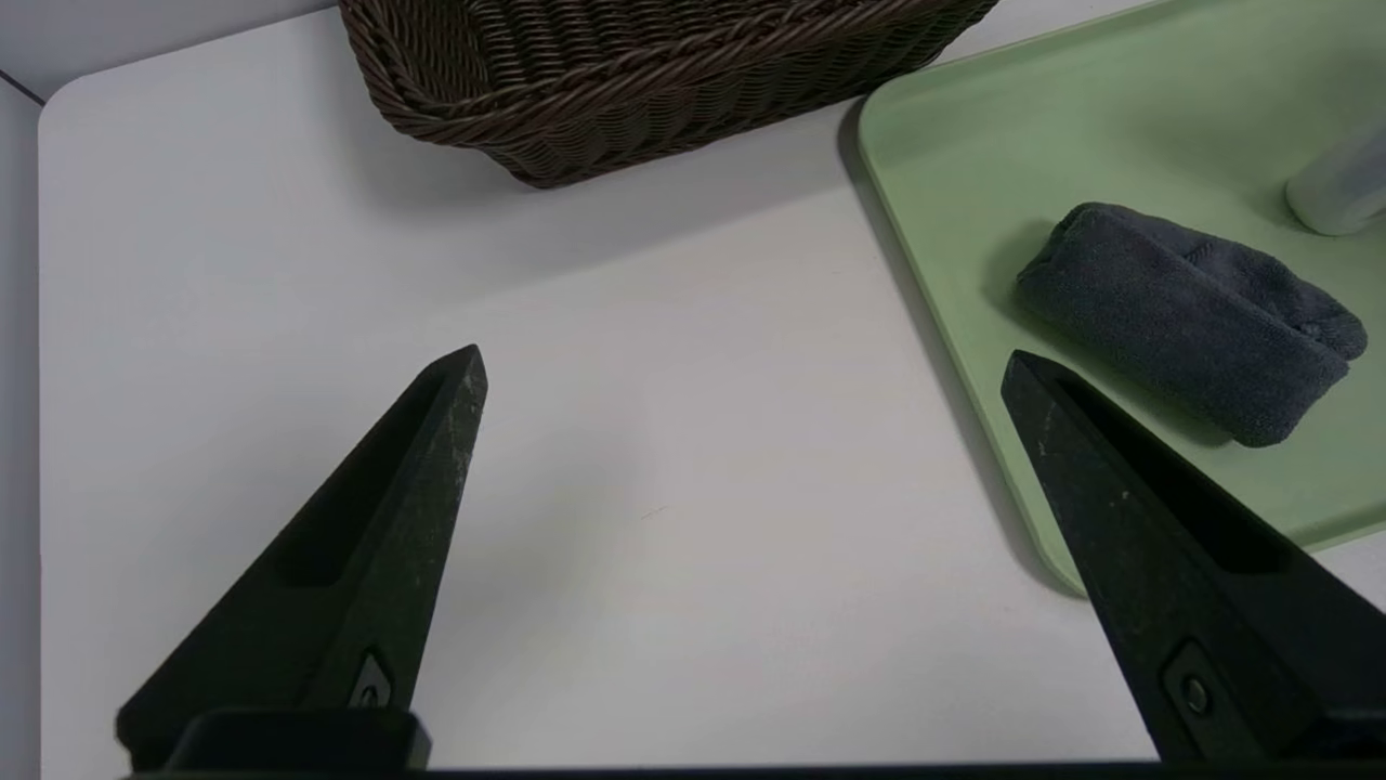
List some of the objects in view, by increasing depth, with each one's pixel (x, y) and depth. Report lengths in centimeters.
brown wicker basket: [558, 92]; 26.1 cm
dark gray towel: [1220, 327]; 26.7 cm
green tray: [1199, 114]; 35.2 cm

